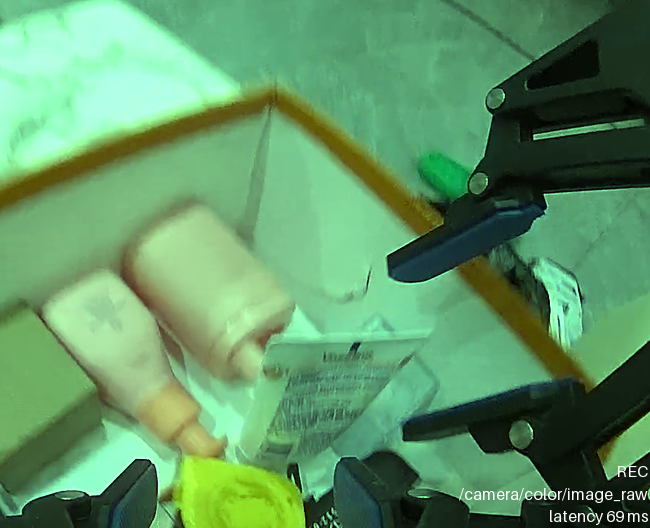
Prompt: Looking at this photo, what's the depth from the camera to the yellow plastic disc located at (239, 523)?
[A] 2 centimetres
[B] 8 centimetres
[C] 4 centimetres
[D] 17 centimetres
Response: D

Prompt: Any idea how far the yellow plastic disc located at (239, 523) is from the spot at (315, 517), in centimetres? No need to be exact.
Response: 5 centimetres.

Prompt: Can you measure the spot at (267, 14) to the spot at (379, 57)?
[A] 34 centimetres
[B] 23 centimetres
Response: A

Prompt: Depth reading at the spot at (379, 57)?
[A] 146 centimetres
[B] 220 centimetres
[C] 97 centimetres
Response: A

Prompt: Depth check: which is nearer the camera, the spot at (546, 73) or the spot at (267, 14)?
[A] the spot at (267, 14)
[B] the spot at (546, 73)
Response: B

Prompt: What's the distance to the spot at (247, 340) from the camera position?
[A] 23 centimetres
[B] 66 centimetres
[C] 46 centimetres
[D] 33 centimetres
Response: A

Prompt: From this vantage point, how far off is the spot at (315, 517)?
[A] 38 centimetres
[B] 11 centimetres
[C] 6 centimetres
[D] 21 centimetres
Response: D

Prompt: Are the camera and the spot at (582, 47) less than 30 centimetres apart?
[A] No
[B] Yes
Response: B

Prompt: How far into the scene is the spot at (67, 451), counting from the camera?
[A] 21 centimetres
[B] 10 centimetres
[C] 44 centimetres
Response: A

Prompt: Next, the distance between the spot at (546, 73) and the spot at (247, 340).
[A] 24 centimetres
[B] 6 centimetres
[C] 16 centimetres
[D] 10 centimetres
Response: C

